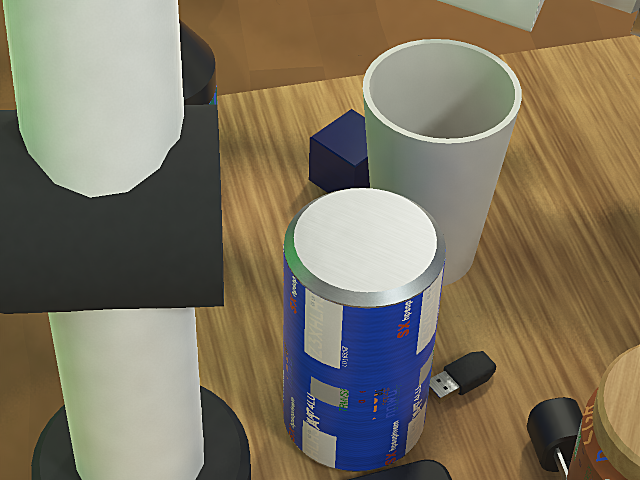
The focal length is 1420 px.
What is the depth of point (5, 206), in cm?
46.1
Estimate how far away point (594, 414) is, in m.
0.524
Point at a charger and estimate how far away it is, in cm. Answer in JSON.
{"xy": [555, 432], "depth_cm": 63.0}
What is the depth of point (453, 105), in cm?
70.4
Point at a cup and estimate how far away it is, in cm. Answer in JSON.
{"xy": [443, 108], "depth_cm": 70.7}
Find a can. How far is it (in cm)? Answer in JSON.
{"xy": [359, 326], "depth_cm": 56.5}
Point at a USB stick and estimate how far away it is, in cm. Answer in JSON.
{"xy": [462, 376], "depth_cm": 67.2}
